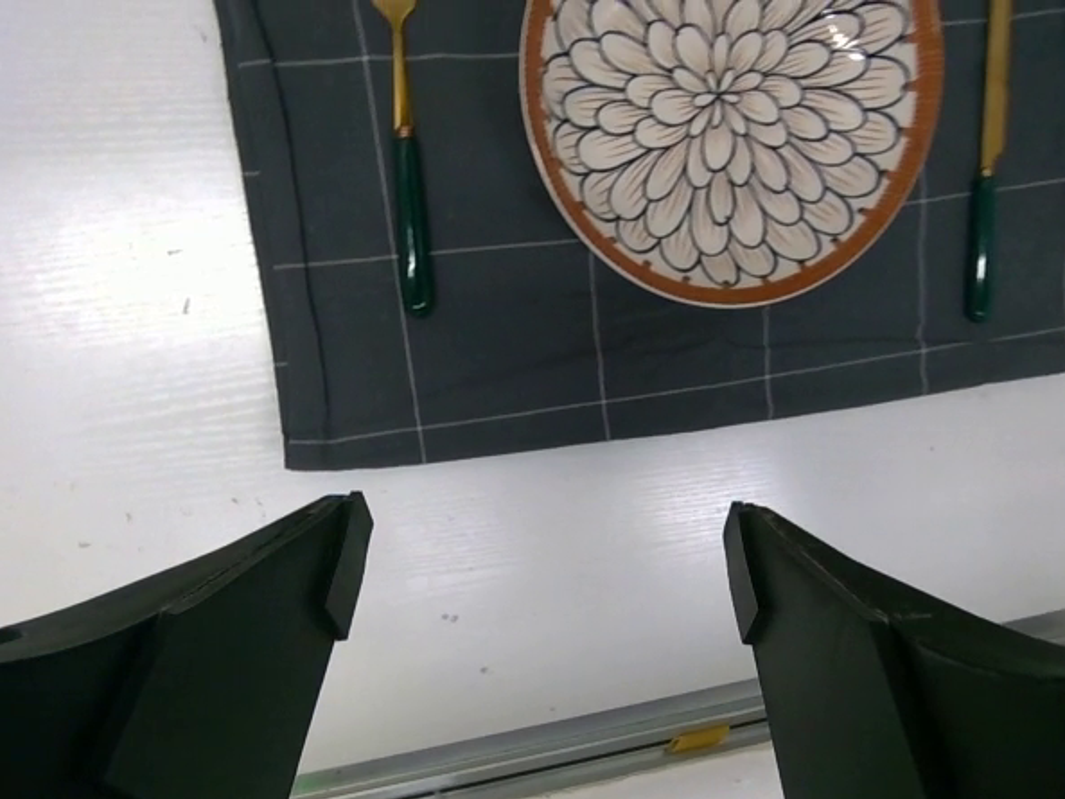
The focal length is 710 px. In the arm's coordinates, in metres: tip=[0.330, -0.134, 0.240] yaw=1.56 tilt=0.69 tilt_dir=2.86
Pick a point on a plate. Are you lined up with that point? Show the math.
Plate: at (728, 148)
Going straight down, the gripper lands at: (468, 375)
Error right in the picture ≈ 0.133 m
Error up in the picture ≈ 0.114 m
Picture right, in the arm's axes = (cos(yaw), sin(yaw)) = (cos(1.56), sin(1.56)) = (0.011, 1.000)
Picture up, in the arm's axes = (-sin(yaw), cos(yaw)) = (-1.000, 0.011)
Move = error right × picture right + error up × picture up = 0.133 × (0.011, 1.000) + 0.114 × (-1.000, 0.011) = (-0.113, 0.134) m
Goal = tip + move = (0.330, -0.134) + (-0.113, 0.134) = (0.217, 0.000) m
Length of the move = √((-0.113)² + 0.134²) = 0.175 m
Lined up (within 0.02 m)? 0.175 ≥ 0.02, so no
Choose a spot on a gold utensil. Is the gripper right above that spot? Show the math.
Gold utensil: at (417, 286)
Going straight down, the gripper lands at: (468, 375)
Error right in the picture ≈ -0.024 m
Error up in the picture ≈ 0.046 m
Picture right, in the arm's axes = (cos(yaw), sin(yaw)) = (cos(1.56), sin(1.56)) = (0.011, 1.000)
Picture up, in the arm's axes = (-sin(yaw), cos(yaw)) = (-1.000, 0.011)
Move = error right × picture right + error up × picture up = -0.024 × (0.011, 1.000) + 0.046 × (-1.000, 0.011) = (-0.046, -0.023) m
Goal = tip + move = (0.330, -0.134) + (-0.046, -0.023) = (0.284, -0.157) m
Length of the move = √((-0.046)² + (-0.023)²) = 0.051 m
Lined up (within 0.02 m)? 0.051 ≥ 0.02, so no
